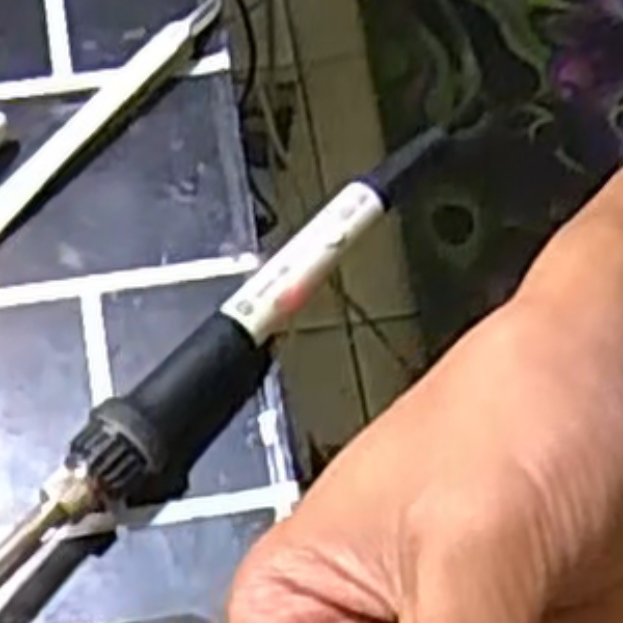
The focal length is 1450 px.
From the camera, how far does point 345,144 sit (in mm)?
1436

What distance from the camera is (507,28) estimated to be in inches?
57.39

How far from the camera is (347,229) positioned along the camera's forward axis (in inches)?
15.62

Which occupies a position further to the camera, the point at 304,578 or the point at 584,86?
the point at 584,86

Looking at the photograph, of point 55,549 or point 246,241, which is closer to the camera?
point 55,549

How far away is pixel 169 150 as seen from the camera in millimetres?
422

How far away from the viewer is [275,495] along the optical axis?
1.208 ft

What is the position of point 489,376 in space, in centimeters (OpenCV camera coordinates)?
(3.2, 1.2, 26.1)

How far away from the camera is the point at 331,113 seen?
4.660 feet

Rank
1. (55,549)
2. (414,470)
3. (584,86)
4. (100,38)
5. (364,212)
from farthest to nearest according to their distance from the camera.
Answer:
(584,86)
(100,38)
(364,212)
(55,549)
(414,470)

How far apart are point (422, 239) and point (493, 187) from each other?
88 millimetres

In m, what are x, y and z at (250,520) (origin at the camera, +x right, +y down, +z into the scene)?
(-0.016, 0.053, 0.366)

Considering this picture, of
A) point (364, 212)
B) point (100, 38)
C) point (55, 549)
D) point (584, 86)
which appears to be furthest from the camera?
point (584, 86)

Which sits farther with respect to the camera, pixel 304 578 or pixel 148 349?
pixel 148 349

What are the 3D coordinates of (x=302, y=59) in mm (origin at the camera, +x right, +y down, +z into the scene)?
(-9, -236, 1386)

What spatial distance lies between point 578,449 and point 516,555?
23mm

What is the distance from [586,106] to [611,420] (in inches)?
46.04

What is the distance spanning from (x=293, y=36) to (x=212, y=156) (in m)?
0.978

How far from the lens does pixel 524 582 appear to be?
0.773ft

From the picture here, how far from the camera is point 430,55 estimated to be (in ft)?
4.799

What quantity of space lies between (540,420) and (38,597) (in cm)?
15.8

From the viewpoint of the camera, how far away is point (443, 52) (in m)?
1.461

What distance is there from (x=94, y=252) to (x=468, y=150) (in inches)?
39.26
